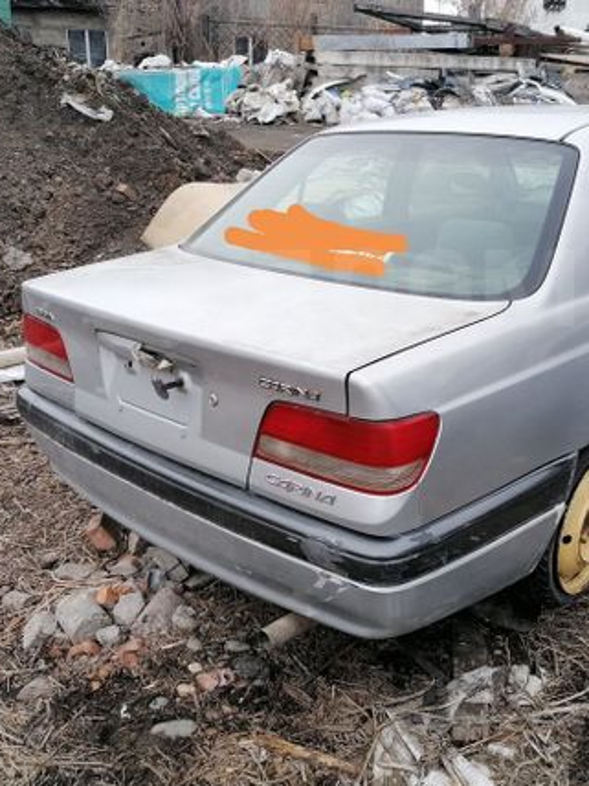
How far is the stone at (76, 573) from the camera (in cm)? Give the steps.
Endpoints: (51, 572), (95, 572)
True size ≈ 16.3 cm
Size in the image = 95 − 51 = 44 px
Focal length ≈ 850 px
Distance = focal length × true size ÷ size in the image = 850 × 16.3 ÷ 44 = 314.9 cm
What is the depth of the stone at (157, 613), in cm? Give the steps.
Endpoints: (172, 586), (142, 635)
True size ≈ 19.5 cm
Size in the image = √((172 − 142)² + (635 − 586)²) = 57 px
Distance = focal length × true size ÷ size in the image = 850 × 19.5 ÷ 57 = 290.8 cm
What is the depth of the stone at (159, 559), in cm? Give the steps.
Endpoints: (144, 552), (179, 570)
True size ≈ 14.4 cm
Size in the image = √((179 − 144)² + (570 − 552)²) = 39 px
Distance = focal length × true size ÷ size in the image = 850 × 14.4 ÷ 39 = 313.8 cm
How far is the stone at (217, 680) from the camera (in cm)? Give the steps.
Endpoints: (196, 685), (233, 673)
True size ≈ 11.9 cm
Size in the image = √((233 − 196)² + (685 − 673)²) = 39 px
Distance = focal length × true size ÷ size in the image = 850 × 11.9 ÷ 39 = 259.4 cm
